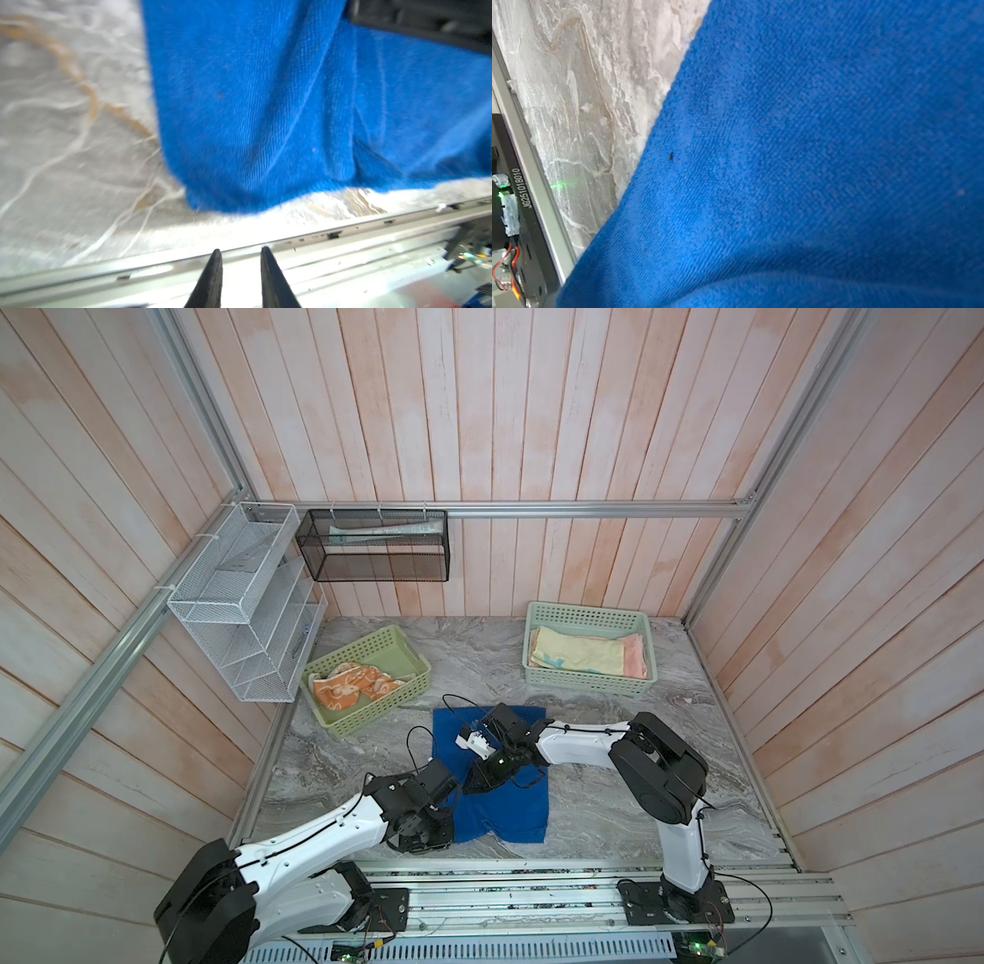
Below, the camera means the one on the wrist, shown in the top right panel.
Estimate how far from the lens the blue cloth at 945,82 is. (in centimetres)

5.8 cm from the camera.

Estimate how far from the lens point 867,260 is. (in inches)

I'd estimate 2.8 in.

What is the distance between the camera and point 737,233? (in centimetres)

Around 9.6 cm.

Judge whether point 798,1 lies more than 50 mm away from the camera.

yes

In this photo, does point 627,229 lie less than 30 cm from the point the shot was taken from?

yes

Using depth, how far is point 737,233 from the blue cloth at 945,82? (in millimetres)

Around 67 mm, point to point.

